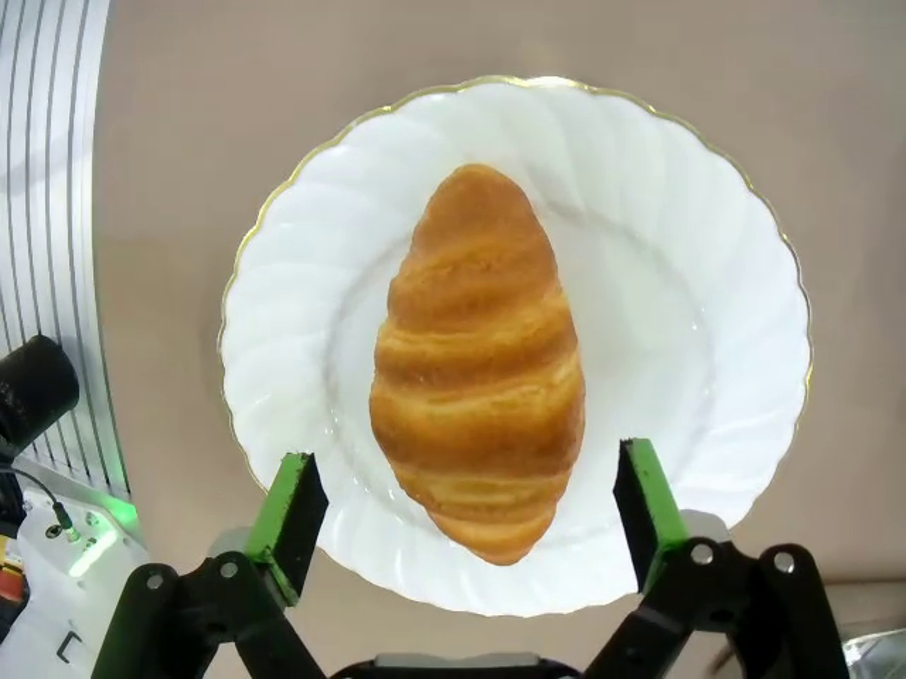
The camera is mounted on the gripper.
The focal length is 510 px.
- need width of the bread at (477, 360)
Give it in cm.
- around 6.3 centimeters
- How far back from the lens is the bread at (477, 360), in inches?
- around 5.4 inches
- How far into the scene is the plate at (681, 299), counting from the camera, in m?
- around 0.157 meters
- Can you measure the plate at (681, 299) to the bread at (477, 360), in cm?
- around 7.5 centimeters
